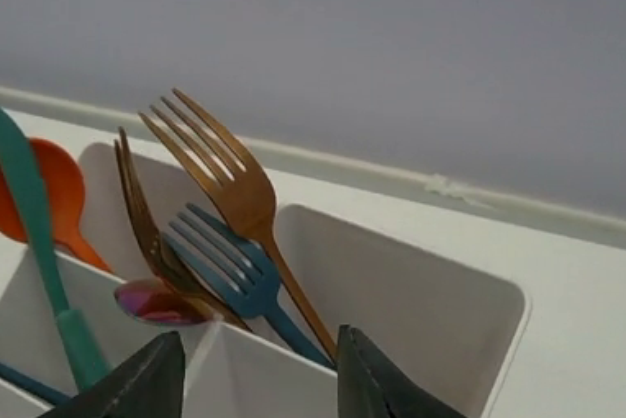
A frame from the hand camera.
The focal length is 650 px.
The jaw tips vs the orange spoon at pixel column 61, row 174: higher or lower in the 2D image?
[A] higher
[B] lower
B

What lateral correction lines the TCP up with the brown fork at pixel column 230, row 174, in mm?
12 mm left.

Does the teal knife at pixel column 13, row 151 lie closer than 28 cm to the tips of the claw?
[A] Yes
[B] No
A

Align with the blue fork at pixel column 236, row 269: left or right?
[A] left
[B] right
A

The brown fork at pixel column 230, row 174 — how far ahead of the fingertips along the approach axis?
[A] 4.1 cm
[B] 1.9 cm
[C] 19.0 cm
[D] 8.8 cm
D

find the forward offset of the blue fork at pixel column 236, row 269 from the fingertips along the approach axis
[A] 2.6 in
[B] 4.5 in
A

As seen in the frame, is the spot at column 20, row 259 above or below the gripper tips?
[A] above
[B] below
A

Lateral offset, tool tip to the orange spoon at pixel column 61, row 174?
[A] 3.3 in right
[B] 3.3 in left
B

